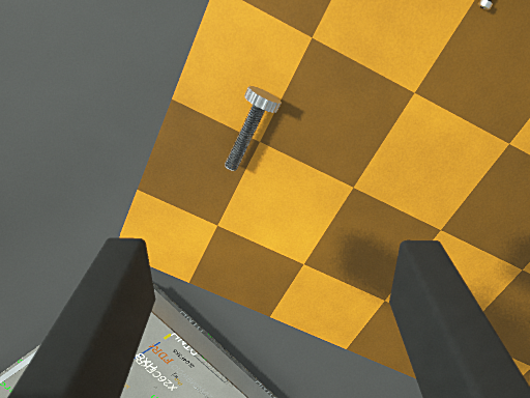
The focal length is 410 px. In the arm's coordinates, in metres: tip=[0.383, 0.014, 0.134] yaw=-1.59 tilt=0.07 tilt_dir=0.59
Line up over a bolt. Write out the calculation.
Bolt: pixel (260, 105)
Where the gripper would land: (279, 170)
Error right in the picture ≈ -0.008 m
Error up in the picture ≈ 0.032 m
Picture right, in the arm's axes = (cos(yaw), sin(yaw)) = (cos(-1.59), sin(-1.59)) = (-0.019, -1.000)
Picture up, in the arm's axes = (-sin(yaw), cos(yaw)) = (1.000, -0.019)
Move = error right × picture right + error up × picture up = -0.008 × (-0.019, -1.000) + 0.032 × (1.000, -0.019) = (0.032, 0.007) m
Goal = tip + move = (0.383, 0.014) + (0.032, 0.007) = (0.415, 0.021) m
Length of the move = √(0.032² + 0.007²) = 0.033 m
Lined up before moving (within 0.02 m)? 0.033 ≥ 0.02, so no
